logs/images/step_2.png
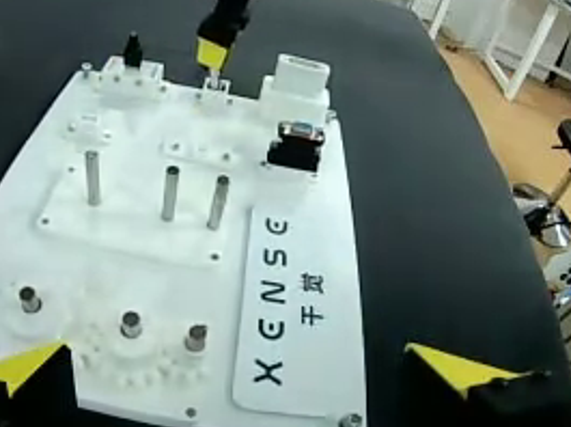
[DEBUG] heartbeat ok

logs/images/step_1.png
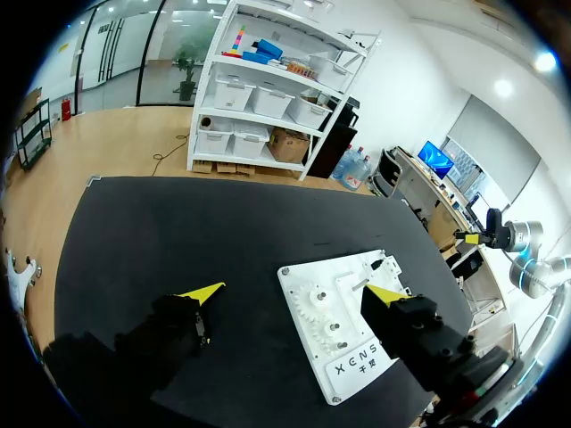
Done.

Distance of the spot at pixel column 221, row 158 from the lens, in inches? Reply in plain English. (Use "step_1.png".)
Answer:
The z-distance from the camera to the spot at pixel column 221, row 158 is 54.5 inches.
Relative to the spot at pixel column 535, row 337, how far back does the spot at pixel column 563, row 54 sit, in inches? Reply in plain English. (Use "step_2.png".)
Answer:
From the viewpoint, the spot at pixel column 563, row 54 is farther than the spot at pixel column 535, row 337 by approximately 109.0 inches.
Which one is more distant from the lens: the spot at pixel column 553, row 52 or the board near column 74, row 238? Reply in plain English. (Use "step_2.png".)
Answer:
Comparing the board near column 74, row 238 and the spot at pixel column 553, row 52, the more distant object is the spot at pixel column 553, row 52.
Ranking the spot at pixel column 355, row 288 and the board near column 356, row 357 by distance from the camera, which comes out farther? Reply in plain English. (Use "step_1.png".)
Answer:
Checking the spot at pixel column 355, row 288 against the board near column 356, row 357, the farther from the camera turns out to be the spot at pixel column 355, row 288.
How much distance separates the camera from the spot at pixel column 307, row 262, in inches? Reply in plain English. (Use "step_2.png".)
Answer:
The distance from the camera to the spot at pixel column 307, row 262 is 11.8 inches.
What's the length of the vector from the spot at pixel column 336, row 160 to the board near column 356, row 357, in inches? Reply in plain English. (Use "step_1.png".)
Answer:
The distance of the spot at pixel column 336, row 160 from the board near column 356, row 357 is about 75.2 inches.
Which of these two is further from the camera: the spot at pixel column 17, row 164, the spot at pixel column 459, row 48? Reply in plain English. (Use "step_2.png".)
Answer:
Of the spot at pixel column 17, row 164 and the spot at pixel column 459, row 48, the more distant from the viewpoint is the spot at pixel column 459, row 48.
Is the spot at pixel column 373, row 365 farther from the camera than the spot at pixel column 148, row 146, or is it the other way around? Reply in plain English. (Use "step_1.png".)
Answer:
Of the spot at pixel column 373, row 365 and the spot at pixel column 148, row 146, the one with the larger depth is the spot at pixel column 148, row 146.
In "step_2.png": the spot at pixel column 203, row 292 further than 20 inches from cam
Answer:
Nope.
